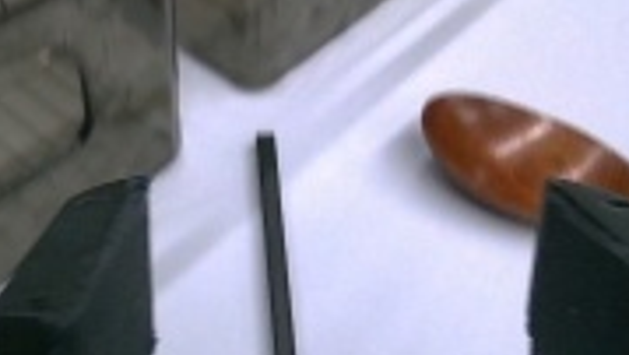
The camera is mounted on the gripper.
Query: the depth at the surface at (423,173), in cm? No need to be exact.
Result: ~24 cm
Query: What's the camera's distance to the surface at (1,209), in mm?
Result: ~185 mm
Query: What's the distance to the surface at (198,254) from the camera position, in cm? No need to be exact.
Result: ~21 cm
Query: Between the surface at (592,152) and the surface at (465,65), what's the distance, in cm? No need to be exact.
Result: ~6 cm
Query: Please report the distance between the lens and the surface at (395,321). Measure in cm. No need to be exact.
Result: ~20 cm
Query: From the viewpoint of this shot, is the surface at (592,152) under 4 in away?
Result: no
